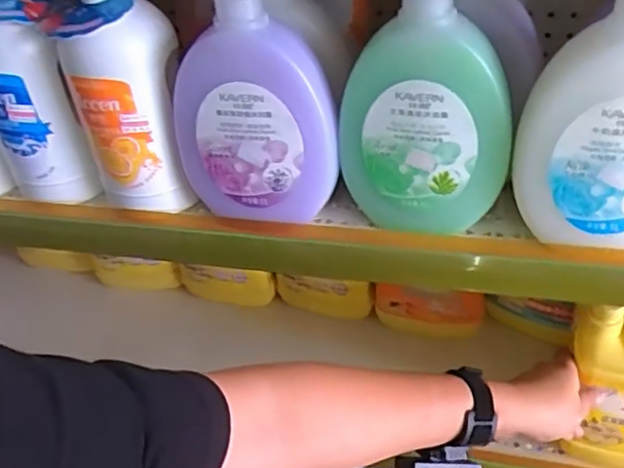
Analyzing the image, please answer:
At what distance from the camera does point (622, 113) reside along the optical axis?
1.375 feet

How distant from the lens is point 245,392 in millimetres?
411

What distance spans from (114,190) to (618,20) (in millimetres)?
427

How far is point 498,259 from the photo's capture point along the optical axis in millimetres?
501

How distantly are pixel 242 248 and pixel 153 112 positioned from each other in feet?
0.467

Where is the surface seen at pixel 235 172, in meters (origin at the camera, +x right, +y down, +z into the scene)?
(-0.064, -0.052, 0.528)

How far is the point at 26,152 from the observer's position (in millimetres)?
581

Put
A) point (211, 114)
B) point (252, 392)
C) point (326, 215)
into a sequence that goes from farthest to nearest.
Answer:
point (326, 215)
point (211, 114)
point (252, 392)

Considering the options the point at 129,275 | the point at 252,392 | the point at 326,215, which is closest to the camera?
the point at 252,392

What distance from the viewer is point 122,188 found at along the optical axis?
22.34 inches

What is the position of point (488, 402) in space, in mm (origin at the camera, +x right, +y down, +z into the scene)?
(148, 141, 514)

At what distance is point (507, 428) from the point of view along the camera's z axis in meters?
0.527

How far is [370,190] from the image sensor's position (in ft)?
1.734

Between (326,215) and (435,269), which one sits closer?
(435,269)

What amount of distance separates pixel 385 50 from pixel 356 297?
1.492ft

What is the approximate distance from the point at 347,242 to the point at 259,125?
12.4cm

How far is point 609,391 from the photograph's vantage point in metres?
0.596

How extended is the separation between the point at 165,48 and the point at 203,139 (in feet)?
0.267

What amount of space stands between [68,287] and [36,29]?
25.02 inches

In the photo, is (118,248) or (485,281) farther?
(118,248)

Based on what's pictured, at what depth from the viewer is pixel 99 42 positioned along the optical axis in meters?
0.504

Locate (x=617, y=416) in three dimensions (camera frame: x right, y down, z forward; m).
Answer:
(0.308, 0.184, 0.615)

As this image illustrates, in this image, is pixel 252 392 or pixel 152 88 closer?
pixel 252 392
